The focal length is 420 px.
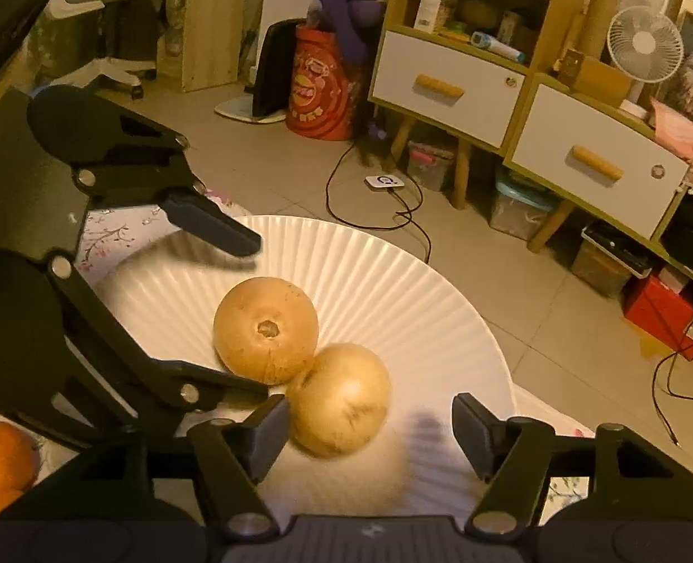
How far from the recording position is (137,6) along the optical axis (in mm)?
1406

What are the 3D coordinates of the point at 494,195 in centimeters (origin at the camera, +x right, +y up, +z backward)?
(37.3, 22.4, -99.7)

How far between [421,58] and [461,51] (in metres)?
0.104

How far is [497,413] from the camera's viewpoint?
0.556 feet

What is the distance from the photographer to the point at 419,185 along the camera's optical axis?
1.087 m

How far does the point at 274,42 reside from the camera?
1.074m

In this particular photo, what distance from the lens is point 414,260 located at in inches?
9.23

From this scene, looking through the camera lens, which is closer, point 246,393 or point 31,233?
point 31,233

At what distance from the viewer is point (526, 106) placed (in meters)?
0.772

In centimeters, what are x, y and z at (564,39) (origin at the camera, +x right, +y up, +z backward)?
(48.1, 56.1, -73.0)

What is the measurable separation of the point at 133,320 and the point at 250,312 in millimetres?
64

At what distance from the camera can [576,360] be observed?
0.707 m

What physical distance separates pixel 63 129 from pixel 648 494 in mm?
202

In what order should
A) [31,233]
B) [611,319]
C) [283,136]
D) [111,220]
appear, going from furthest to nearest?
[283,136], [611,319], [111,220], [31,233]

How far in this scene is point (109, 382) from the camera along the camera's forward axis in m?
0.116

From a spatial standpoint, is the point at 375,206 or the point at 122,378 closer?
the point at 122,378

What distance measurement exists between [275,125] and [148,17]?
3.376ft
